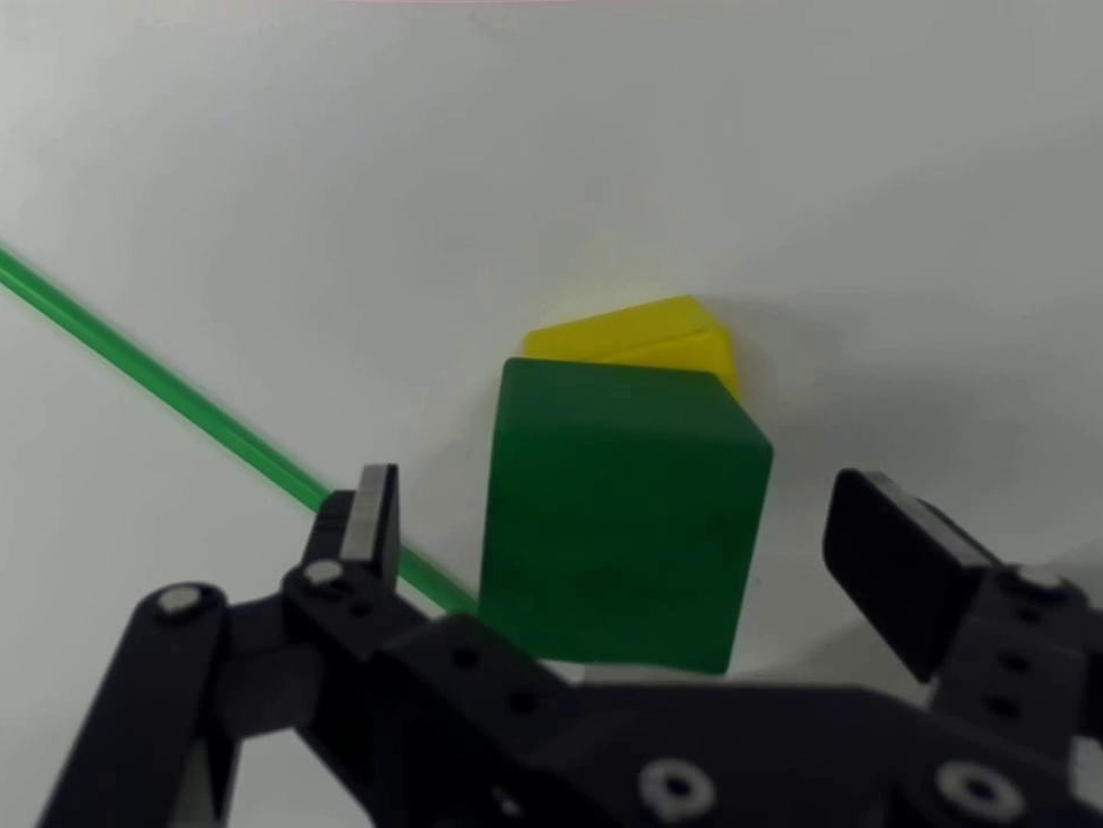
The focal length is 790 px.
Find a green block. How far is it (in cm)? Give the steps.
Position in the image: (626, 541)
Endpoints: (487, 503), (757, 528)
Apparent span = √((757 - 487)² + (528 - 503)²) = 271 px
True span ≈ 5.0 cm
Distance = focal length × true span / apparent span = 790 × 5.0 / 271 = 14.6 cm
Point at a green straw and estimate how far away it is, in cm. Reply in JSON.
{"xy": [178, 398], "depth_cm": 24.9}
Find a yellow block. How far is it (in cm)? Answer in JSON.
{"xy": [631, 329], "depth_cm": 20.6}
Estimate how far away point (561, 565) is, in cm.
15.5
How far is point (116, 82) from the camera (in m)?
0.22
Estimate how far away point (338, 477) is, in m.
0.26
